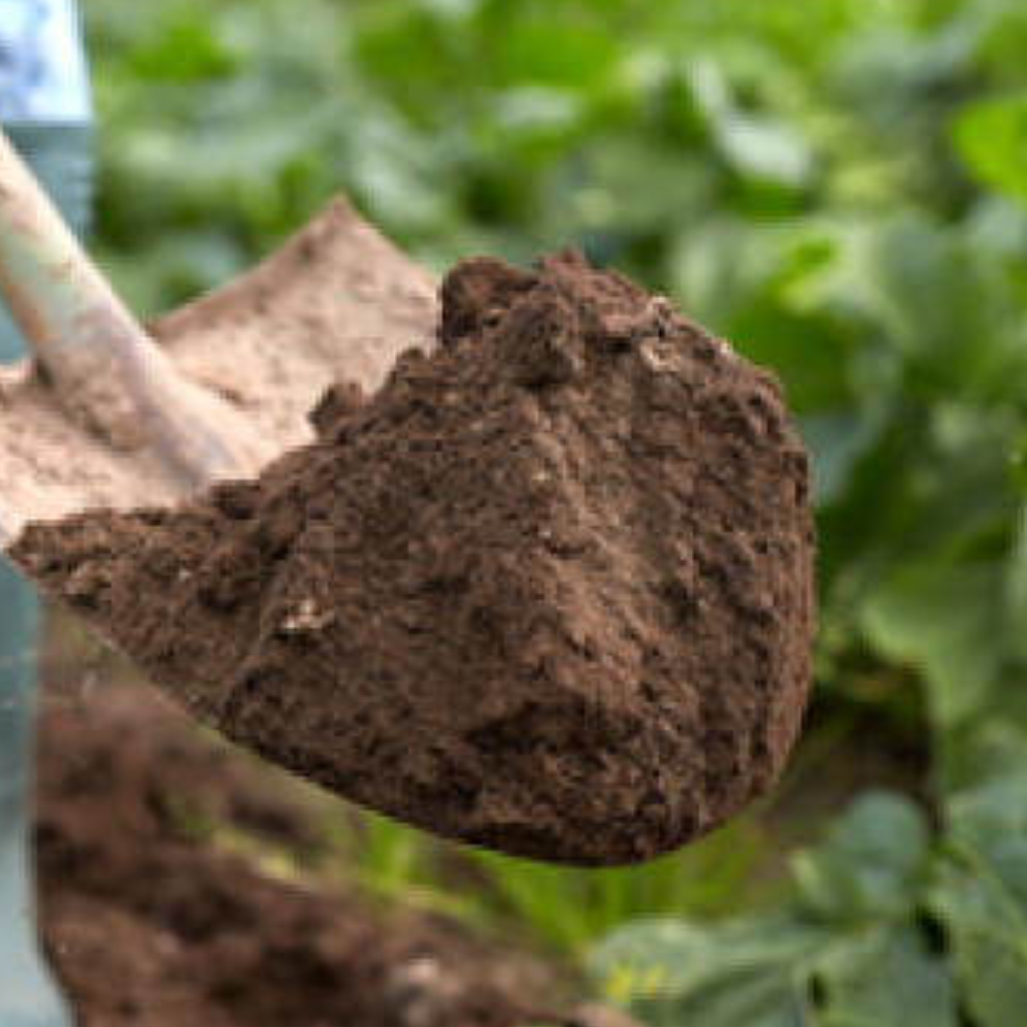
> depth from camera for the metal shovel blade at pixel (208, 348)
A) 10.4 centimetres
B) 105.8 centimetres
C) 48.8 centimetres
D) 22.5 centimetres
B
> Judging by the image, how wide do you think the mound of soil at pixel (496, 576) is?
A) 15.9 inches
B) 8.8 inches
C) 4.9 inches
B
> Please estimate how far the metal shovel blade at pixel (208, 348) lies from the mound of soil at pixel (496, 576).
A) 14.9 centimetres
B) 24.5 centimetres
B
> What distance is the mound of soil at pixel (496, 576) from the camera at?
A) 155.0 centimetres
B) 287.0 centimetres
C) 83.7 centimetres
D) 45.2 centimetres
C
